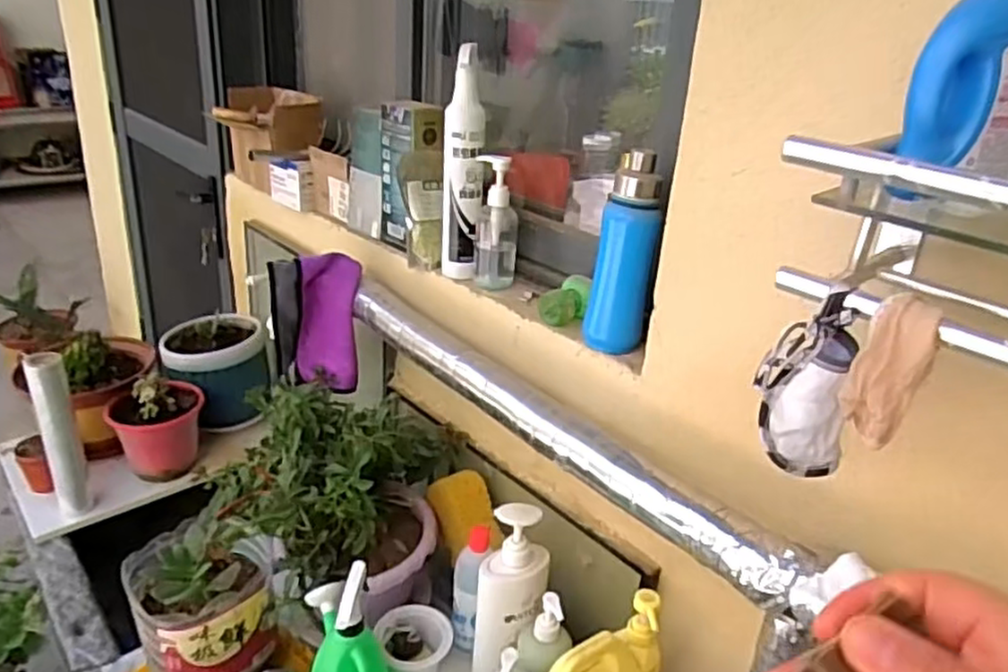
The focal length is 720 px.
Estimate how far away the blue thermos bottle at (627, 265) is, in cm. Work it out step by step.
Opposite edges: (644, 149), (607, 354)
Actual size: about 25.4 cm
Apparent size = sqrt((644 - 607)^2 + (354 - 149)^2) = 208 px
Depth = focal length * actual size / apparent size = 720 * 25.4 / 208 = 87.9 cm
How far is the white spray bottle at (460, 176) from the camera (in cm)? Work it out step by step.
Opposite edges: (466, 43), (460, 281)
Actual size: about 35.1 cm
Apparent size = sqrt((466 - 460)^2 + (281 - 43)^2) = 238 px
Depth = focal length * actual size / apparent size = 720 * 35.1 / 238 = 106.2 cm
